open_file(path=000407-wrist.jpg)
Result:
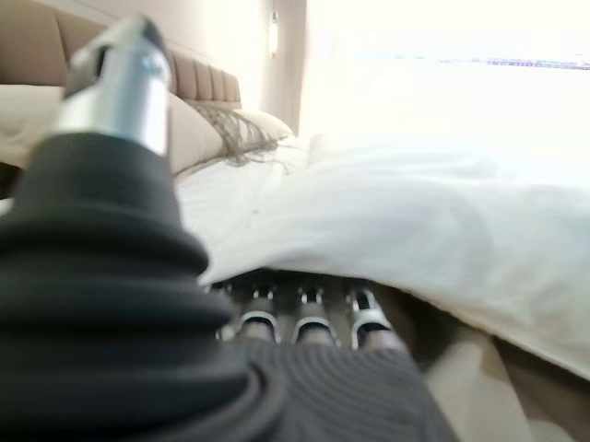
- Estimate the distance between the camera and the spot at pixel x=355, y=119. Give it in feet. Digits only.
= 11.1
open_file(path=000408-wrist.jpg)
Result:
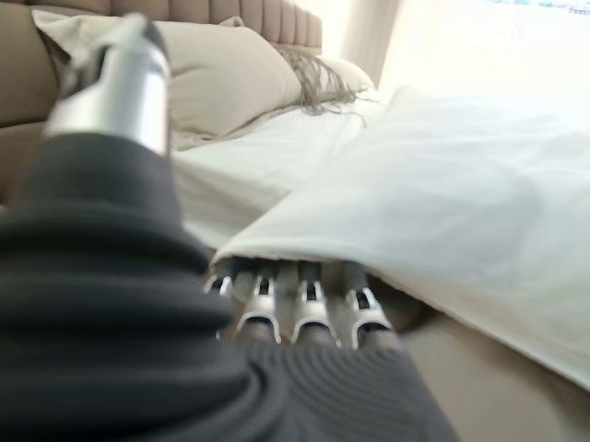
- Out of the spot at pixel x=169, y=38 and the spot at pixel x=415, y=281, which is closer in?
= spot at pixel x=415, y=281
